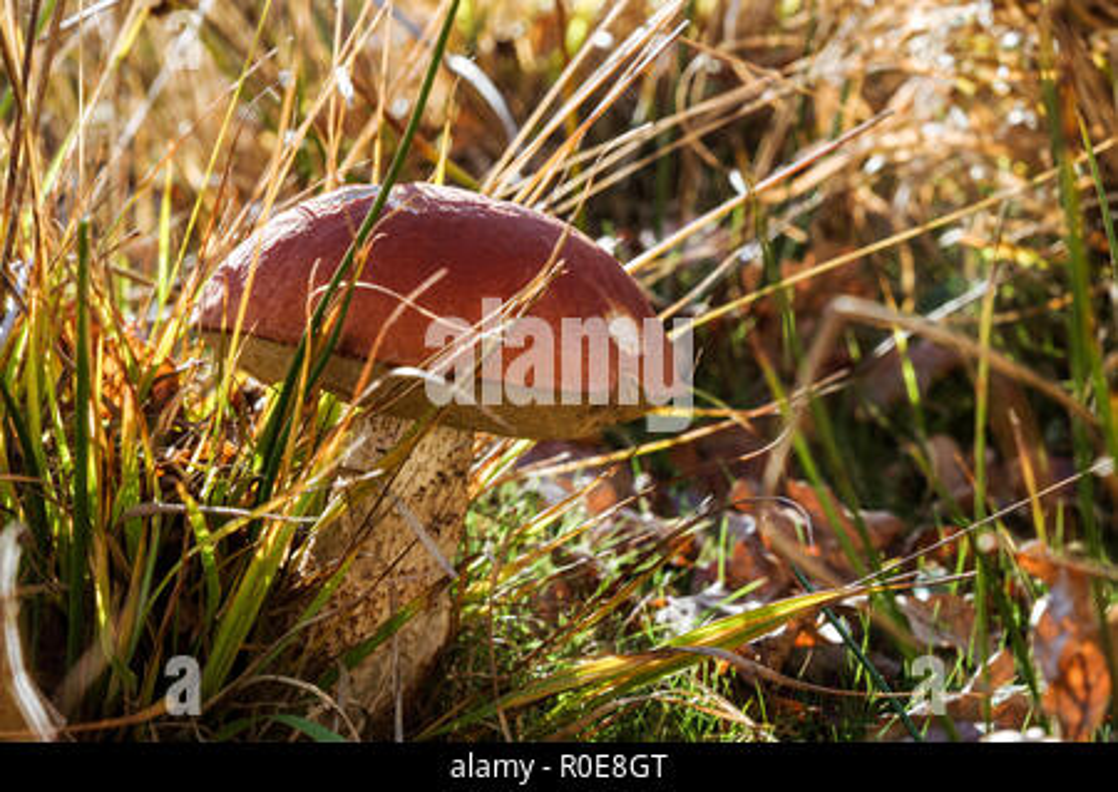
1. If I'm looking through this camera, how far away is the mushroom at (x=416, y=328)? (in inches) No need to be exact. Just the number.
17
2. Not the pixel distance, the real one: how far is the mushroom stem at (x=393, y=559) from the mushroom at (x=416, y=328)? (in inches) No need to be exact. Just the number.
3
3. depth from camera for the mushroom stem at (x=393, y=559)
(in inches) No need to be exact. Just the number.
19
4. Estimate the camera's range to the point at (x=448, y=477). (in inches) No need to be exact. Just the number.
19
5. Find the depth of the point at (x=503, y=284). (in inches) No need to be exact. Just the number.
18
